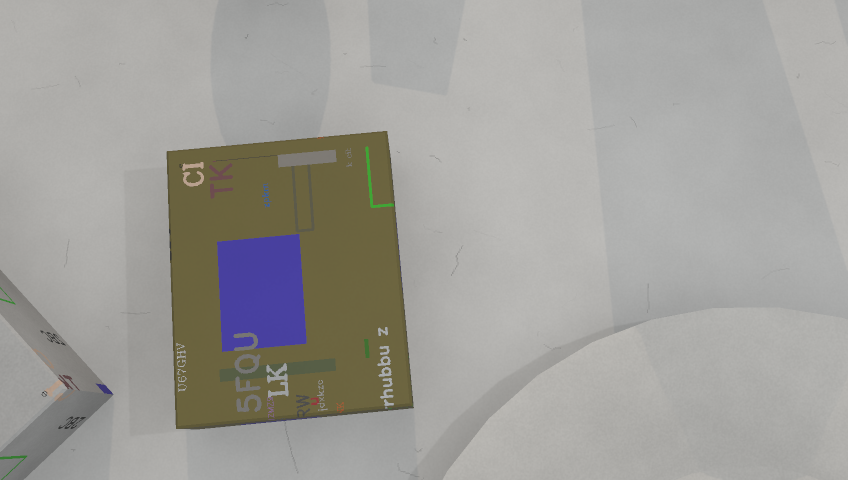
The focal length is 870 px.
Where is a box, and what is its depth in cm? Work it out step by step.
Position in the image: (286, 282)
Endpoints: (269, 142), (295, 419)
Size in pixels = √((295 − 269)² + (419 − 142)²) = 278 px
Real size ≈ 8.8 cm
Distance from the camera = focal length × real size ÷ size in pixels = 870 × 8.8 ÷ 278 = 27.5 cm
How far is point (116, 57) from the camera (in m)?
0.317
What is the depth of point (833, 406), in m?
0.278
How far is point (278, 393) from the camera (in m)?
0.263
